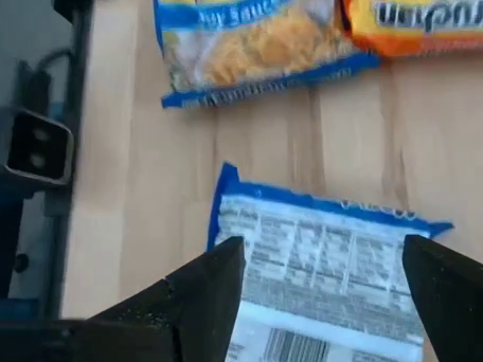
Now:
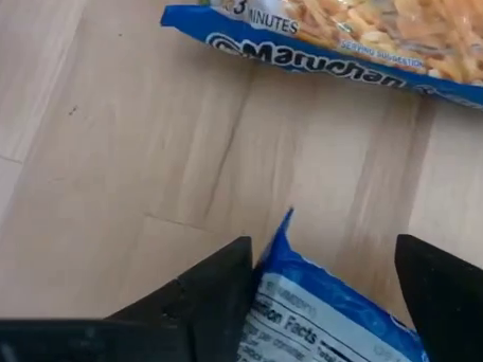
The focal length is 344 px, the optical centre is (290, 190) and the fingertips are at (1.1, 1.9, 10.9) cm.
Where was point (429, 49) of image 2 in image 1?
[280, 62]
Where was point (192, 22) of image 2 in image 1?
[173, 101]
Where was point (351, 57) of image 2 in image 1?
[245, 84]
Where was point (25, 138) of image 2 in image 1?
[122, 194]
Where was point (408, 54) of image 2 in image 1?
[271, 69]
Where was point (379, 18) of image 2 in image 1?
[251, 60]
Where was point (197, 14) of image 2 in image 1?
[173, 96]
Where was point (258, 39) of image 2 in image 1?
[202, 94]
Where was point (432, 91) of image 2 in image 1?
[298, 81]
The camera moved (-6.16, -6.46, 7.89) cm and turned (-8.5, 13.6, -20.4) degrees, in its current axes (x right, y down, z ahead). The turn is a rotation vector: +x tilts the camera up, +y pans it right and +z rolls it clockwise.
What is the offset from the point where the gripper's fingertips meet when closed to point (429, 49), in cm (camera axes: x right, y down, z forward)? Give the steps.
Same point in image 1: (280, 62)
Lens distortion: small
Corrected for the turn = (280, 62) rotated by (8.5, -13.6, 20.4) degrees = (254, -12)
Parallax in x = 254 − 429 = -175 px
Pixels from centre = 254 − 290 = -36 px
Depth = (focal length × move right − pixels from centre × move ahead) / parallax = (344 × (-6.16) − (-36) × 7.89) / (-175) = (-2119.04 − (-284.04)) / (-175) = -1835 / (-175) = 10.5 cm
Right of the camera = (x − centre x) × depth / focal length = (429 − 290) × 10.5 / 344 = 4.2 cm
Down from the camera = (y − centre y) × depth / focal length = (49 − 190) × 10.5 / 344 = -4.3 cm
Offset = (right, down, depth) − fingertips = (4.2, -4.3, 10.5) − (1.1, 1.9, 10.9) = (3.1, -6.2, -0.4) cm
Between the fingers? no
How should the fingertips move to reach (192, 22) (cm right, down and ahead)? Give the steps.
Same point in image 1: (173, 101)
Lens distortion: small
Corrected for the turn = (173, 101) rotated by (8.5, -13.6, 20.4) degrees = (120, -27)
Parallax in x = 120 − 192 = -72 px
Pixels from centre = 120 − 290 = -170 px
Depth = (focal length × move right − pixels from centre × move ahead) / parallax = (344 × (-6.16) − (-170) × 7.89) / (-72) = (-2119.04 − (-1341.3)) / (-72) = -777.74 / (-72) = 10.8 cm
Right of the camera = (x − centre x) × depth / focal length = (192 − 290) × 10.8 / 344 = -3.1 cm
Down from the camera = (y − centre y) × depth / focal length = (22 − 190) × 10.8 / 344 = -5.3 cm
Offset = (right, down, depth) − fingertips = (-3.1, -5.3, 10.8) − (1.1, 1.9, 10.9) = (-4.2, -7.2, -0.1) cm
Between the fingers? no
